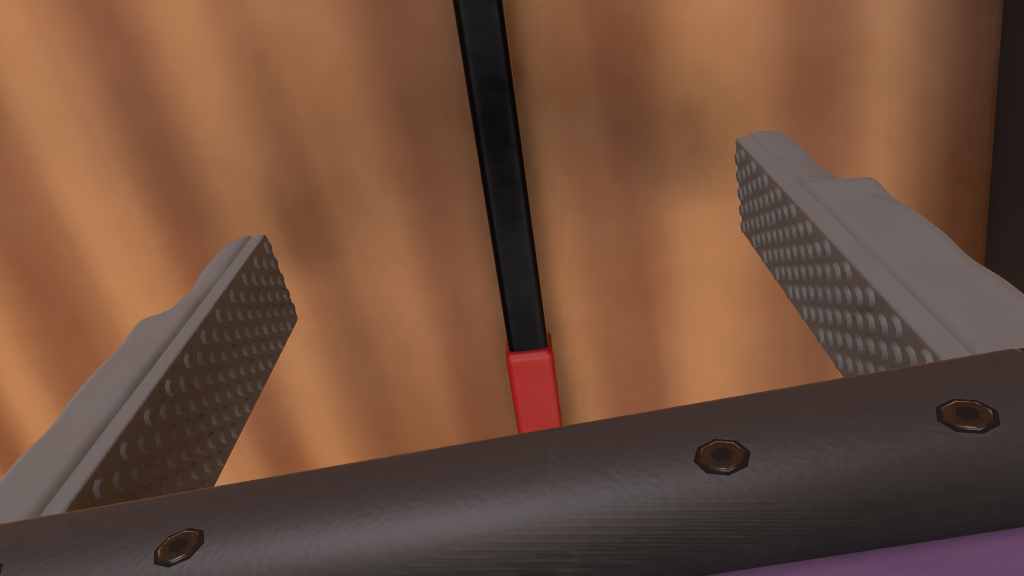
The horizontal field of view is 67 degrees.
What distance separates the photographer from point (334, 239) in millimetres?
208

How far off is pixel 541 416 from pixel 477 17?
10.8 cm

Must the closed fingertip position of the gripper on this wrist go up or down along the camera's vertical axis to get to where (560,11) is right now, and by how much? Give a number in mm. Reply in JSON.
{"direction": "up", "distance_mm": 52}

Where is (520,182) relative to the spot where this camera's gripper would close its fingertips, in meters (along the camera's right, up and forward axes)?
(0.004, 0.013, 0.004)

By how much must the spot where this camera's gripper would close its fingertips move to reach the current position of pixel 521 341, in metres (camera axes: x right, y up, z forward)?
(0.004, -0.028, 0.025)

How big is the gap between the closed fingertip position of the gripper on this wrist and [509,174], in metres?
0.015

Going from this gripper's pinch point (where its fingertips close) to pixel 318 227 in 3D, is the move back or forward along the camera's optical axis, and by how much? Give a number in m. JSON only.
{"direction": "forward", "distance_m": 0.021}

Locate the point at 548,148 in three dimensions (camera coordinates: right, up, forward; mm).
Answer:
(9, 35, 197)

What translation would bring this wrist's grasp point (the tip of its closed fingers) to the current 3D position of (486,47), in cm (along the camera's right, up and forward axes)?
(-0.4, 4.1, -1.0)

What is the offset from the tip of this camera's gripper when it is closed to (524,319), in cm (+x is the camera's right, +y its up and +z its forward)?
(0.5, -2.1, 2.1)

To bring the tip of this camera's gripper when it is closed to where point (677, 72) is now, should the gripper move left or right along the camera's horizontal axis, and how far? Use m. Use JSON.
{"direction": "right", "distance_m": 0.042}

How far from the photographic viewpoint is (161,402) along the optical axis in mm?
128

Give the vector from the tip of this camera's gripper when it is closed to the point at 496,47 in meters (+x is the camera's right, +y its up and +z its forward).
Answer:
(-0.002, 0.041, -0.010)

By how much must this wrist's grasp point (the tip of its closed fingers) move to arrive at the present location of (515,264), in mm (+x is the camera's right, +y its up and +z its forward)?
(3, -7, 14)

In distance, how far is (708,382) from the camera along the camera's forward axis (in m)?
0.229

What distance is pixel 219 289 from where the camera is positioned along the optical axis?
15.9 cm

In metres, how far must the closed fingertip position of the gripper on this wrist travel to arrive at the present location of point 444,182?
0.026

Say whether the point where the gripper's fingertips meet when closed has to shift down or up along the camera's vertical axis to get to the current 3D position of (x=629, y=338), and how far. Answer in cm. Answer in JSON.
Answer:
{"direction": "down", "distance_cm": 2.8}
